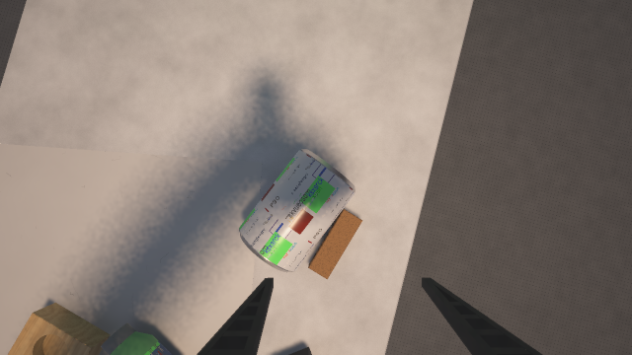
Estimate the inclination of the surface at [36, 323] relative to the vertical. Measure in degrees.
90
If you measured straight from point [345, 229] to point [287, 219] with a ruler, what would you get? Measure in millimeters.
84
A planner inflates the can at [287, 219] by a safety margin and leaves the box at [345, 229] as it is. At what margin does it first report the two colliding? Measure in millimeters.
9
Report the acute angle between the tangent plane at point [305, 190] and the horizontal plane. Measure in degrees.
7
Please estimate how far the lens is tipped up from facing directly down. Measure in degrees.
2
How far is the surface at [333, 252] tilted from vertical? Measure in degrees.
90
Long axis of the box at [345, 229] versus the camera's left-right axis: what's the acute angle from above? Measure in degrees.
59
